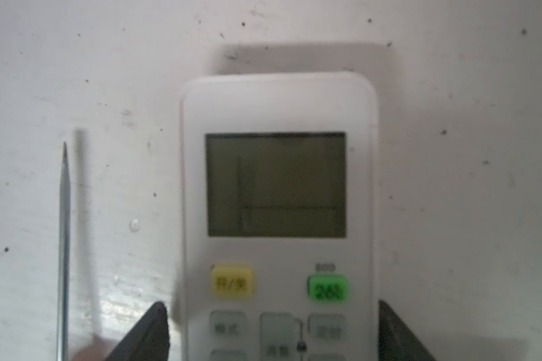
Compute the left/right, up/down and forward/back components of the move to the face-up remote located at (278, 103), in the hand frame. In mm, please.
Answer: right 3 / up 60 / forward 15
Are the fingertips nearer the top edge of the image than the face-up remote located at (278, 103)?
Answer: no
